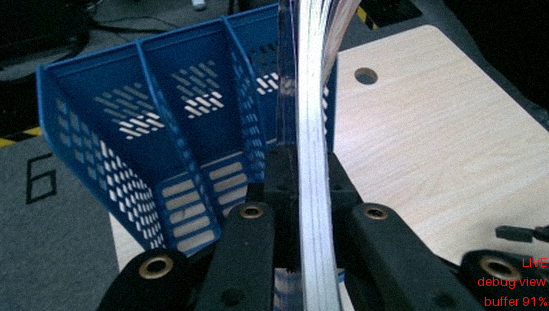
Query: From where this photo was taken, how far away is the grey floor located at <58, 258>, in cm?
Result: Around 103.7 cm
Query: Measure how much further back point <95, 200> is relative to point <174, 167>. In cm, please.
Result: Around 67.0 cm
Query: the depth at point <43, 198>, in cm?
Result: Around 113.9 cm
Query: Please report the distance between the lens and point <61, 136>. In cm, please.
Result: Around 23.0 cm
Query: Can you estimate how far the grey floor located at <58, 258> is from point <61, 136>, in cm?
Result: Around 109.6 cm
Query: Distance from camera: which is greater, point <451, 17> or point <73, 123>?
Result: Point <451, 17>
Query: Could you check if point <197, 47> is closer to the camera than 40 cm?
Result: Yep
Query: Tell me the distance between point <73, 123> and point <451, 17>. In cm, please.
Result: Around 193.4 cm
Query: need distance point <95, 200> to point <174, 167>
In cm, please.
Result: Around 89.1 cm
